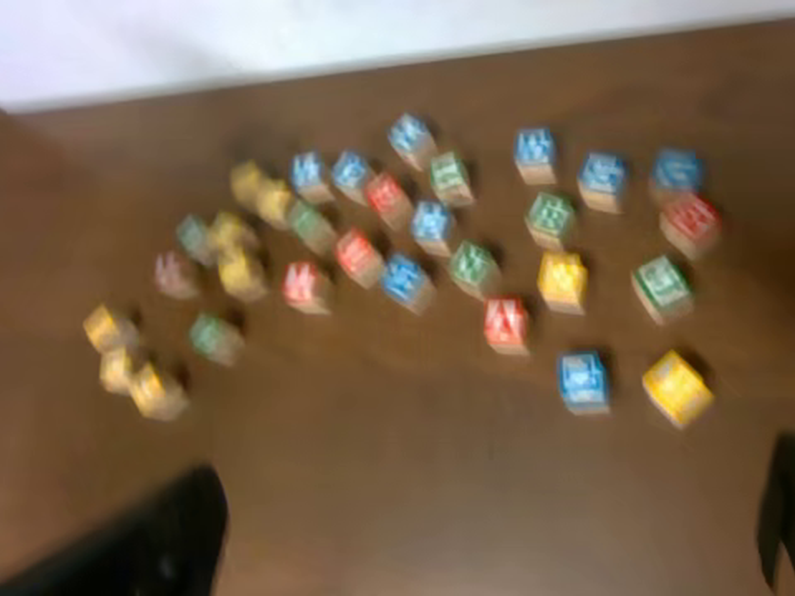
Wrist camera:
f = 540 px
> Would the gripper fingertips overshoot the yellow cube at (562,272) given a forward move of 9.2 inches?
No.
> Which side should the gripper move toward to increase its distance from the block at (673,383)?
Left.
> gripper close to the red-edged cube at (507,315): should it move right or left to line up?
Right.
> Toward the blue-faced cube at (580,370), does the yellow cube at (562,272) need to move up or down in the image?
Down.
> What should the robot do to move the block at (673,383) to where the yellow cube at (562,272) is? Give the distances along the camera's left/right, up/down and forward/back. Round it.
Left: 3 inches, up: 3 inches, forward: 2 inches.
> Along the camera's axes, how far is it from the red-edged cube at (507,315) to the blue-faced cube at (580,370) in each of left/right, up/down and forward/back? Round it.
Right: 2 inches, down: 2 inches, back: 1 inch.
